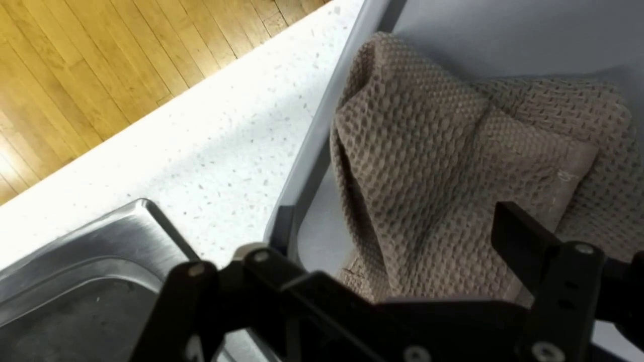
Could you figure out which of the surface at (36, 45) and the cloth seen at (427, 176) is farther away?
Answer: Between the surface at (36, 45) and the cloth seen at (427, 176), the greater distance from the camera belongs to the surface at (36, 45).
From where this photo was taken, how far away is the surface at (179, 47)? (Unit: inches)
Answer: The distance between the lens and the surface at (179, 47) is 42.6 in.
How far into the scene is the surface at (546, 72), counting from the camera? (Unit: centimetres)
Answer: From where the picture was taken, the surface at (546, 72) is about 20.0 cm away.
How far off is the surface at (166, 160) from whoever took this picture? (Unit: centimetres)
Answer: The surface at (166, 160) sits 24.0 cm from the camera.
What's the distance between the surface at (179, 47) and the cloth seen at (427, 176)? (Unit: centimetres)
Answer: In the real scene, the surface at (179, 47) and the cloth seen at (427, 176) are separated by 109.6 cm, point to point.
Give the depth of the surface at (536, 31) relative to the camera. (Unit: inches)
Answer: The distance from the camera to the surface at (536, 31) is 7.6 in.
